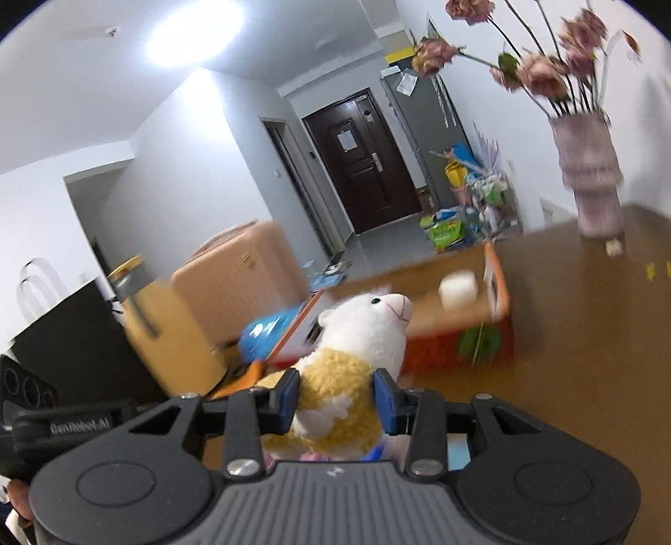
Operator: Compare the depth of the spot at (397, 274) and the spot at (240, 190); which is closer to the camera?
Robot: The spot at (397, 274), I think.
Operator: Using depth, how far is the box @ (453, 348) from the spot at (466, 332) in meters? If it isn't there, say "missing".
Robot: Roughly 0.03m.
